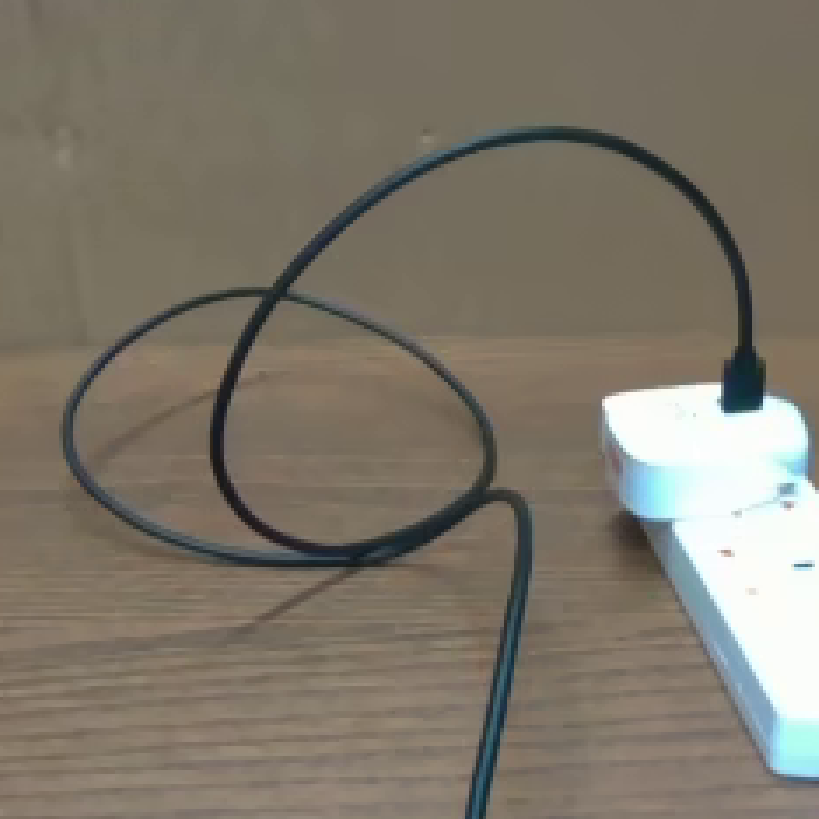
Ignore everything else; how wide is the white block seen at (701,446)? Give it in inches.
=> Approx. 1.9 in
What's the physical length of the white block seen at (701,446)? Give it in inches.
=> Approx. 2.8 in
